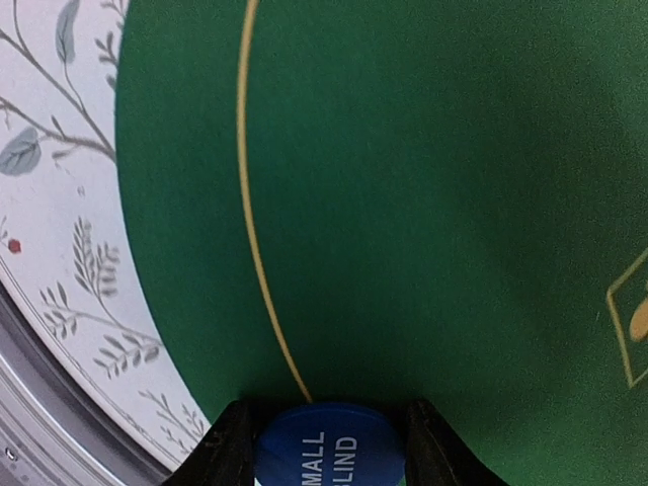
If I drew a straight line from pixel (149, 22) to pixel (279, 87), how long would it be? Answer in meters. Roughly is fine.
0.04 m
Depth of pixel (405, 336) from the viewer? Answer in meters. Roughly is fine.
0.09 m
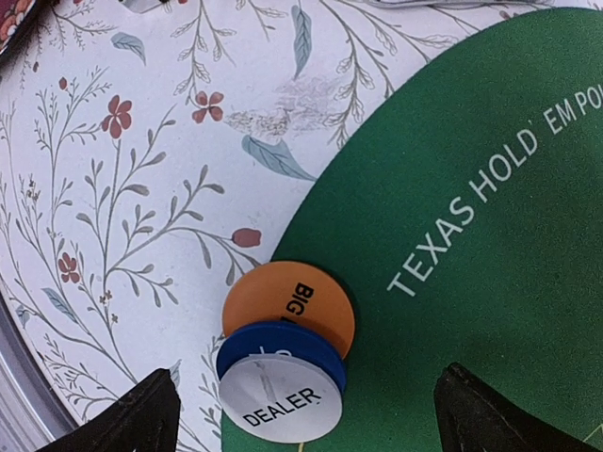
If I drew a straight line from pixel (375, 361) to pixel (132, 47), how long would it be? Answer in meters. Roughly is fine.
0.17 m
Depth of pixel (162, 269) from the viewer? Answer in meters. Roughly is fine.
0.12 m
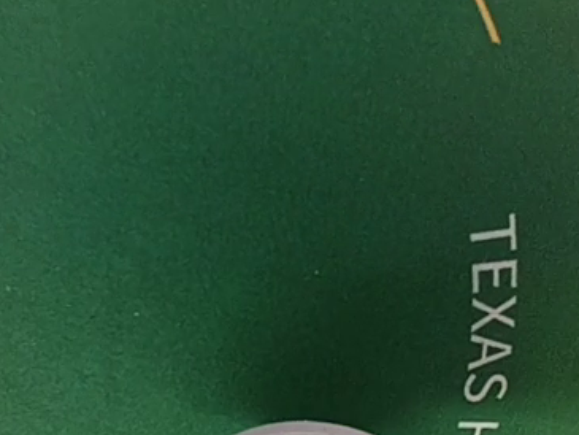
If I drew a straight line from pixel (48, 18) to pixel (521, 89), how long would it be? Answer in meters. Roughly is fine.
0.10 m
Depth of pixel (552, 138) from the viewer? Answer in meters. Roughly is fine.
0.10 m
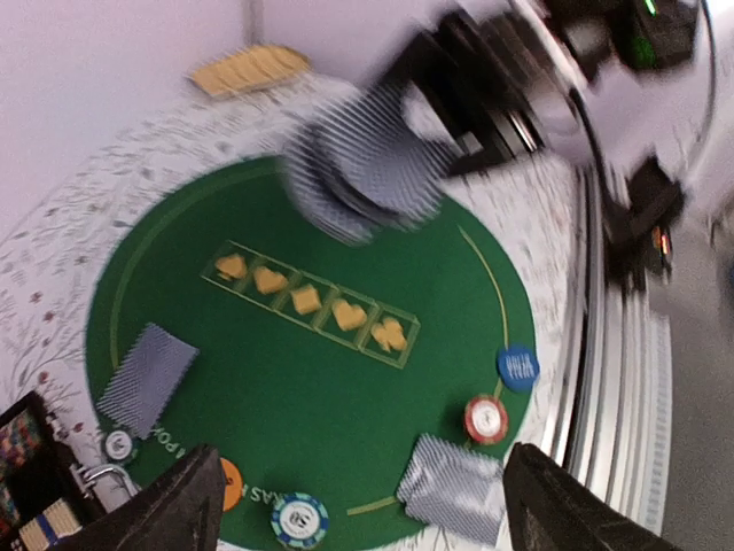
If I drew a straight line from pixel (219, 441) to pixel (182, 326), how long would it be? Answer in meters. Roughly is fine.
0.12 m
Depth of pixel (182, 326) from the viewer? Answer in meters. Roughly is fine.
0.36 m
